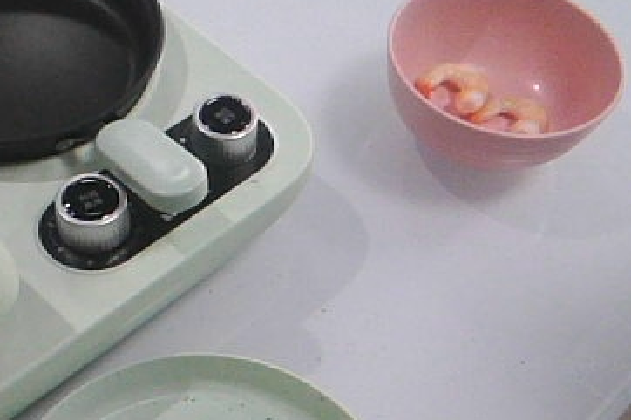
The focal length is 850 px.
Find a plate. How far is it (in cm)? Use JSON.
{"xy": [234, 415], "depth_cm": 41.7}
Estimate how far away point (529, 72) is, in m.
0.539
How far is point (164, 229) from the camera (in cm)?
40.7
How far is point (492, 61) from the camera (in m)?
0.545
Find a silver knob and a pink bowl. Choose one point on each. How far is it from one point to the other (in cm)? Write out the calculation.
Silver knob: pixel (91, 201), depth ≈ 38.8 cm
Pink bowl: pixel (541, 49), depth ≈ 53.3 cm
Difference across the image ≈ 27.9 cm
Depth difference = 53.3 - 38.8 = 14.5 cm
Total distance = √(difference across the image² + depth difference²) = √(27.9² + 14.5²) = 31.4 cm
